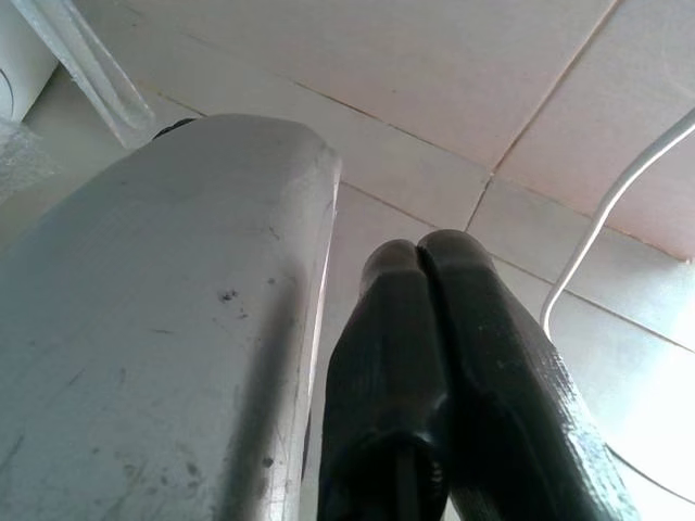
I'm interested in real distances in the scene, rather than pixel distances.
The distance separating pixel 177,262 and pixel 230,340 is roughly 20 millimeters.
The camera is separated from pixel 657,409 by 415 millimeters.
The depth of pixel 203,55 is 482 millimeters.
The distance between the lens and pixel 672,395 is 419 millimeters.
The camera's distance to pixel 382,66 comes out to 442 millimeters.
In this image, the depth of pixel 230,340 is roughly 70 millimeters.
